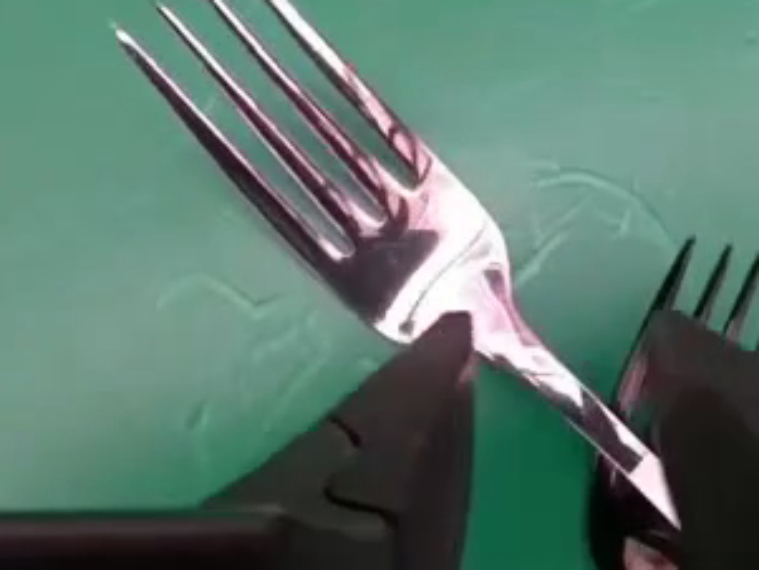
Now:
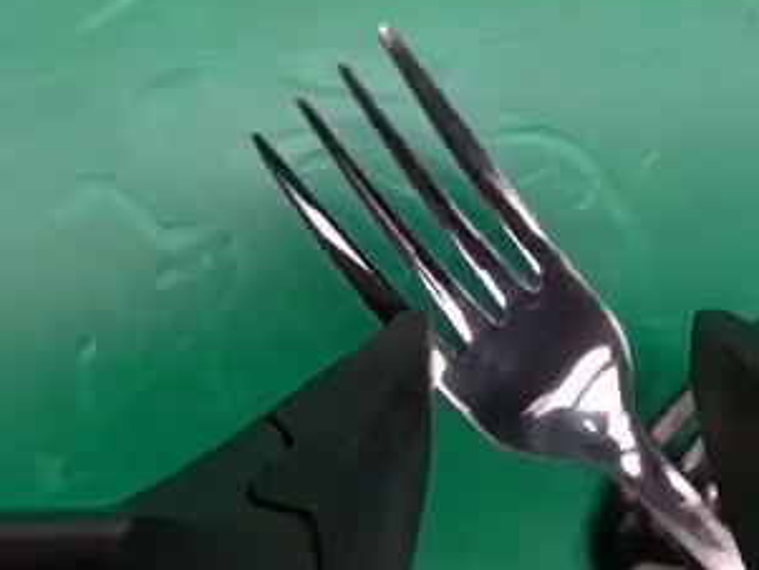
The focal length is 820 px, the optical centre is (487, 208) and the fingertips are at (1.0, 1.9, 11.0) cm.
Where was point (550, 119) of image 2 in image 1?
[583, 162]
